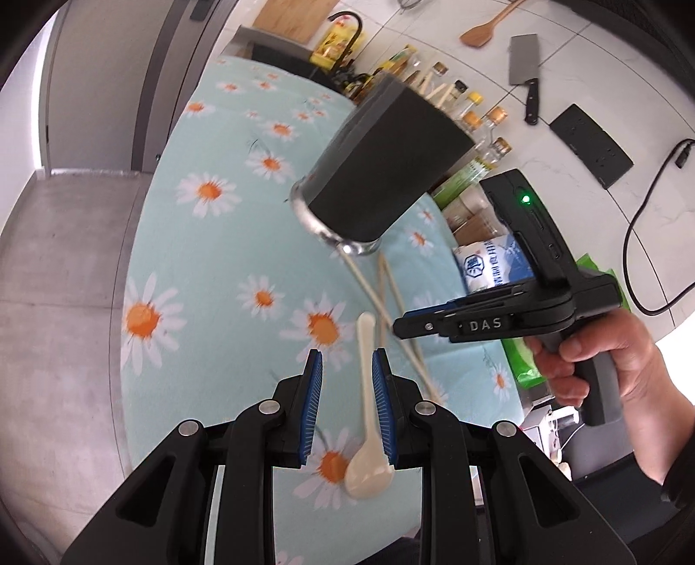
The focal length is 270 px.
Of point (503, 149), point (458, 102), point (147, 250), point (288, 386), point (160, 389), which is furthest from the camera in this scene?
point (458, 102)

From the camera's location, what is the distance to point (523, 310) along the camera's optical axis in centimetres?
12.6

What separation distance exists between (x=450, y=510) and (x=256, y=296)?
0.586ft

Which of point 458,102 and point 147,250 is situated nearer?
point 147,250

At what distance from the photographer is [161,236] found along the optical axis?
162 millimetres

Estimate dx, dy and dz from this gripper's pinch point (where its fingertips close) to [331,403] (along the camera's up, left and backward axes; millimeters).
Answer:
(-45, 12, -48)

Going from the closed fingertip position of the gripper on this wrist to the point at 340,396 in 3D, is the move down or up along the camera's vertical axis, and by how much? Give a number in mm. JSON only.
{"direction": "down", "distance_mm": 42}

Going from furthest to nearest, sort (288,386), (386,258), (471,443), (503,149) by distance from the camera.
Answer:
(503,149)
(386,258)
(288,386)
(471,443)

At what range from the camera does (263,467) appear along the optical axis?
54 mm

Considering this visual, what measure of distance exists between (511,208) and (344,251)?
169 mm

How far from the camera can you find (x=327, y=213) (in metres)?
0.246

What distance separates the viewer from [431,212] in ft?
1.556

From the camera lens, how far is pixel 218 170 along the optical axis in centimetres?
22.6

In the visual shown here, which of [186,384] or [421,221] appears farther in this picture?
[421,221]

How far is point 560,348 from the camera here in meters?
0.139

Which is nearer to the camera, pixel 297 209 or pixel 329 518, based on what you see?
pixel 329 518

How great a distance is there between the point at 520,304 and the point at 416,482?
0.164 meters

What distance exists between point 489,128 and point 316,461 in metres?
0.593

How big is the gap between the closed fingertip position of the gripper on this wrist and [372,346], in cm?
9.6

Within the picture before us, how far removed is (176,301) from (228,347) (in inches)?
1.84

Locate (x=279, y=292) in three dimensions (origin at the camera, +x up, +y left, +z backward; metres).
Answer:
(-0.001, 0.053, -0.202)

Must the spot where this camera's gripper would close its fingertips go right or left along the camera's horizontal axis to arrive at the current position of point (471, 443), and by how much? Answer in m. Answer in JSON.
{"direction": "right", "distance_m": 0.035}

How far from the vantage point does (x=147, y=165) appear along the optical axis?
3.308 feet

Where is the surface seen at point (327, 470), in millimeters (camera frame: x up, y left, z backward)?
(-119, 14, -149)

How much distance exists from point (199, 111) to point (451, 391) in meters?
0.463

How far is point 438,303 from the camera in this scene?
1.069ft

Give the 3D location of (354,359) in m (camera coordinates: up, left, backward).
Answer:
(-0.054, -0.004, -0.209)
